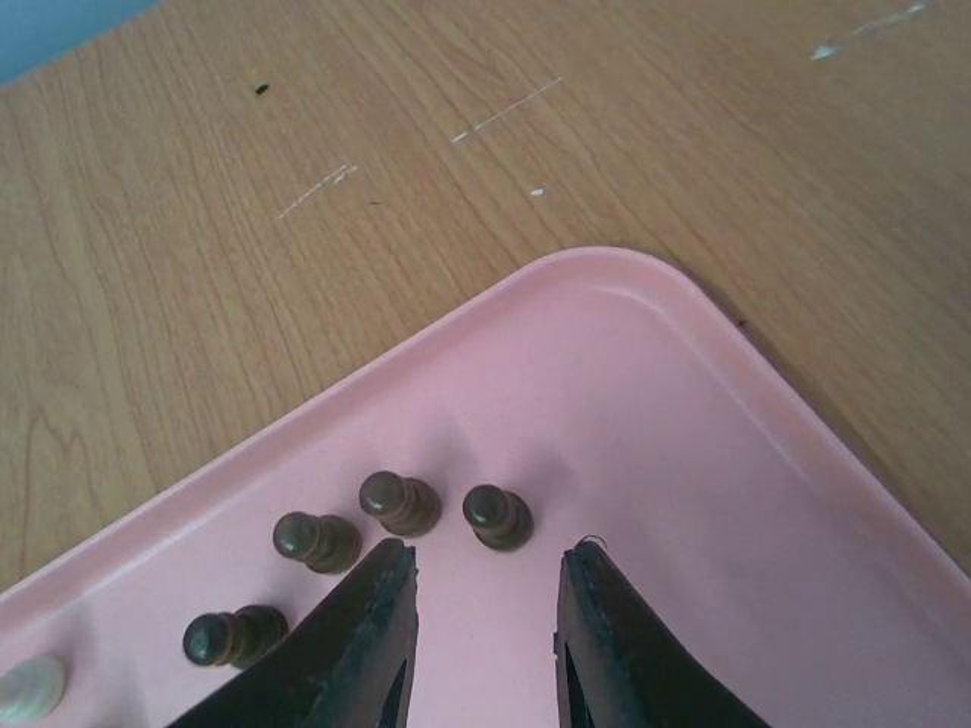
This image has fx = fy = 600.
### Sideways, where's the dark pawn seen at <405, 507> compared to the fingertips?
21 mm left

### how far to the pink tray seen at <592, 387> from the fingertips
roughly 79 mm

### Approach-axis distance from fingertips to the dark pawn seen at <405, 507>, please.
roughly 41 mm

